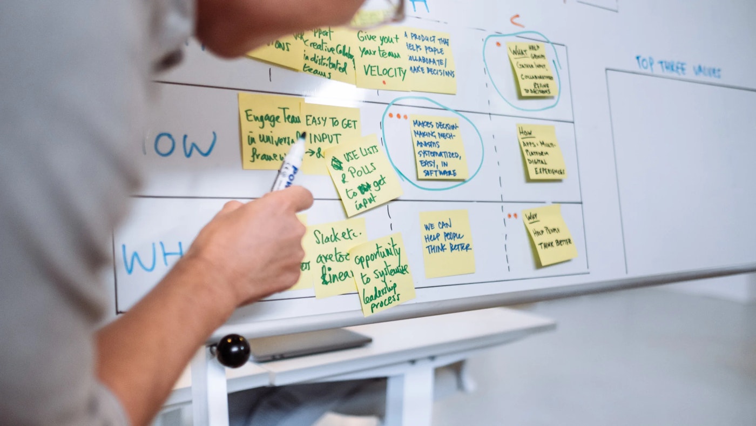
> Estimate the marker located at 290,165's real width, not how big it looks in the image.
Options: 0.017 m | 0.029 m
0.017 m
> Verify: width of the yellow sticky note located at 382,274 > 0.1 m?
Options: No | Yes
No
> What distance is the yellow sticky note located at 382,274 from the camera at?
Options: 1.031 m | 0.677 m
0.677 m
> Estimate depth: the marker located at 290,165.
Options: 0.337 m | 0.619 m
0.619 m
